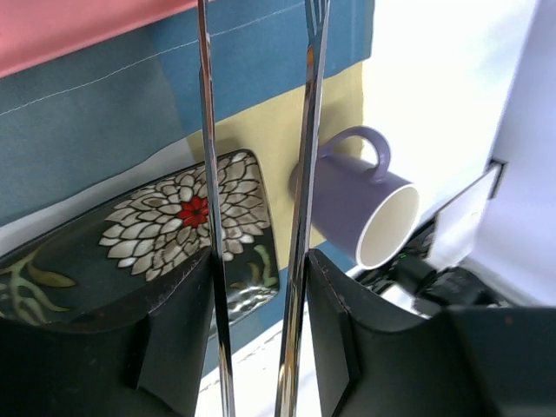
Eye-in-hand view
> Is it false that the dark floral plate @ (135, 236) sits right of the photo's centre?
yes
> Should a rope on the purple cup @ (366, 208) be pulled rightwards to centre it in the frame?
no
